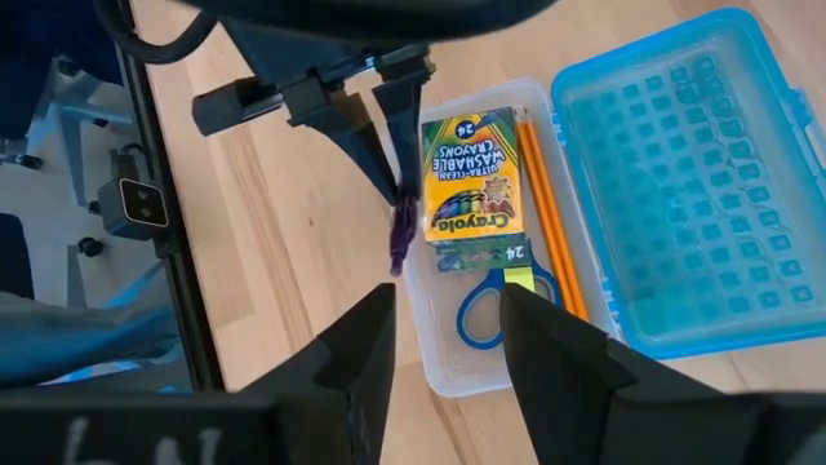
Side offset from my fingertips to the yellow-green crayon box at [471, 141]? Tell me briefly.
Around 1.4 in right.

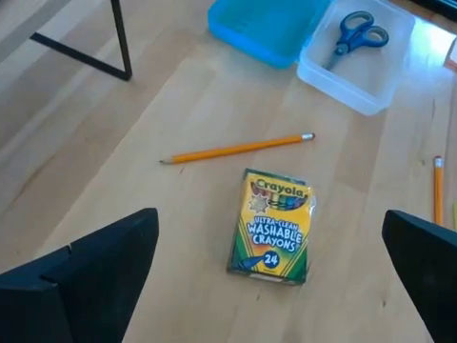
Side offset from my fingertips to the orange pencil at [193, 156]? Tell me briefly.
Around 2.5 in left.

